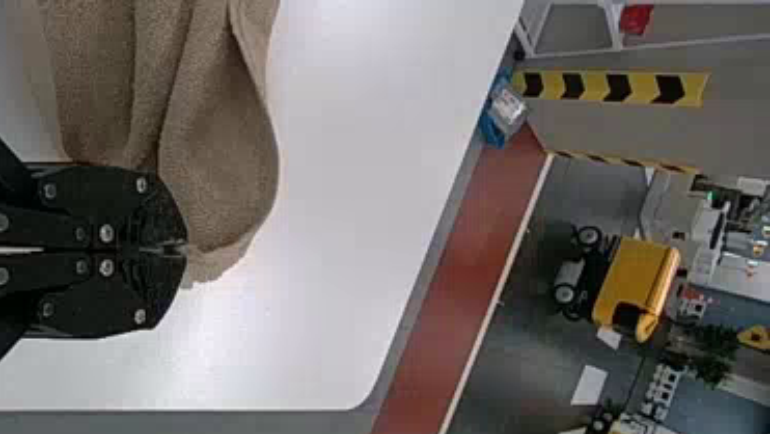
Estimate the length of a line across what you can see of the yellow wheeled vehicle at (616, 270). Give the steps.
Real span: about 73.3 cm
Edges: (599, 324), (628, 237)
Span in the image = sqrt((628 - 599)^2 + (324 - 237)^2) = 92 px
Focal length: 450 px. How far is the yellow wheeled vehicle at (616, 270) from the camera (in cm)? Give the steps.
Distance from the camera = focal length * real span / span in the image = 450 * 73.3 / 92 = 358.5 cm
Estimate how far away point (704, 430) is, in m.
11.75
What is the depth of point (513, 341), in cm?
346.0
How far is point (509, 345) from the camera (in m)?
3.43
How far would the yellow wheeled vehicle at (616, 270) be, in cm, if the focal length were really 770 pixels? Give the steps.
Distance from the camera = focal length * real span / span in the image = 770 * 73.3 / 92 = 613.5 cm
